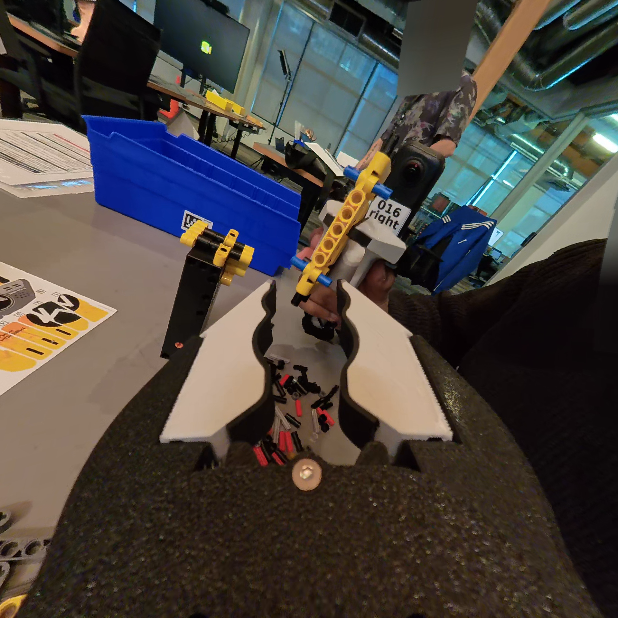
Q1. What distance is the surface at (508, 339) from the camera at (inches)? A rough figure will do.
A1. 11 in.

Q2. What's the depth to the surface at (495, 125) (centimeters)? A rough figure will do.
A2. 465 cm.

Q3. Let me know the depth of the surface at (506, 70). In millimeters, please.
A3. 2938 mm.

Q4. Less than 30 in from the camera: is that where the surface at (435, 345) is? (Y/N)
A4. Y.

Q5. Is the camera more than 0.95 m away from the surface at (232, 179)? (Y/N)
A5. N.

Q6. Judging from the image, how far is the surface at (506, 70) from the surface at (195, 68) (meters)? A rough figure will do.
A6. 4.66 m.

